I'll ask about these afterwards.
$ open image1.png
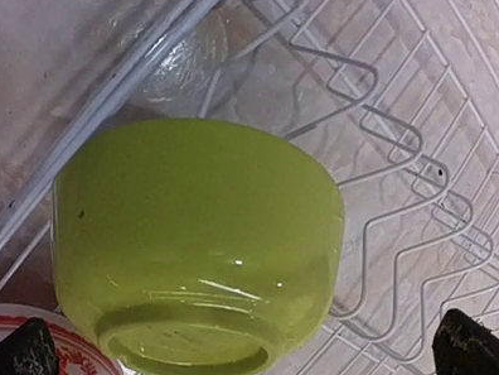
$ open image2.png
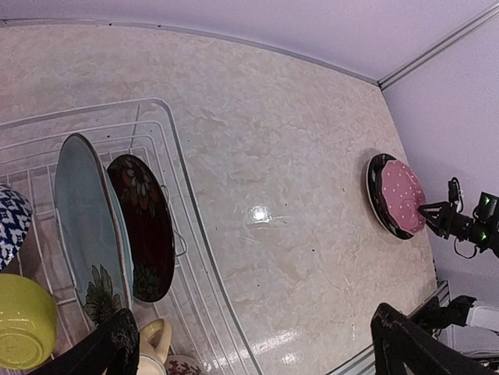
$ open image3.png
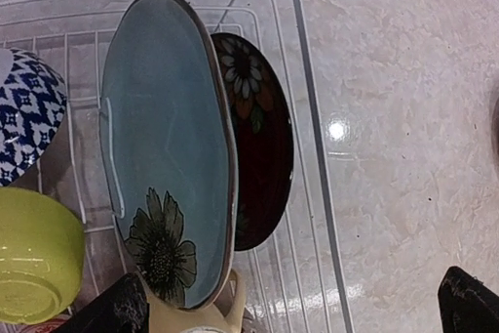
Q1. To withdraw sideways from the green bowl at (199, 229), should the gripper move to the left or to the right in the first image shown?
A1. right

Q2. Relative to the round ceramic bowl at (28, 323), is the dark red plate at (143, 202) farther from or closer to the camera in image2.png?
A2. farther

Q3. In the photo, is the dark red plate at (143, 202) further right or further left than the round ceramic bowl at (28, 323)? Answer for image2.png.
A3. right

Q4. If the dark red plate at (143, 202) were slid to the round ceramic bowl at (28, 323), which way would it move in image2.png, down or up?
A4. down

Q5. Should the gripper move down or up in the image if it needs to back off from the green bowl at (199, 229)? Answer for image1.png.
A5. down

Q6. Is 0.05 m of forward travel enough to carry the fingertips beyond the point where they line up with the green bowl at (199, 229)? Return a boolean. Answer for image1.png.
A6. true

